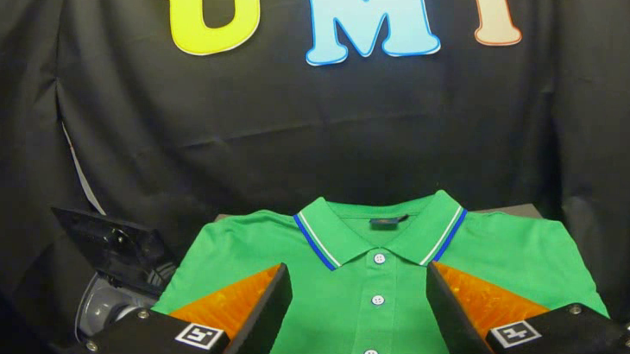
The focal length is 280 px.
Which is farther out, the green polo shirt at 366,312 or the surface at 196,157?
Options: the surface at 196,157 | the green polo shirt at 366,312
the surface at 196,157
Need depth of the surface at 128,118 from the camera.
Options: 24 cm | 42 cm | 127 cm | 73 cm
73 cm
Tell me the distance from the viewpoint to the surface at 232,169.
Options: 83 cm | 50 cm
83 cm
